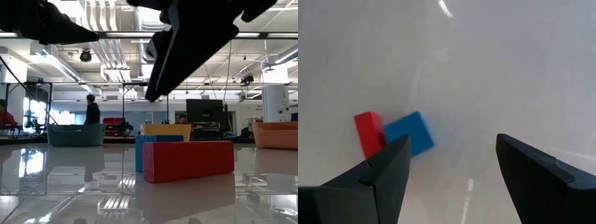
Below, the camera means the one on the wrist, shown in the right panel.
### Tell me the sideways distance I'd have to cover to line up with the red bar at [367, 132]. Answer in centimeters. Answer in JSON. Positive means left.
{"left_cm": 6.3}

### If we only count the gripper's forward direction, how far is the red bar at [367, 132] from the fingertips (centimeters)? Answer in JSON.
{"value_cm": 3.7}

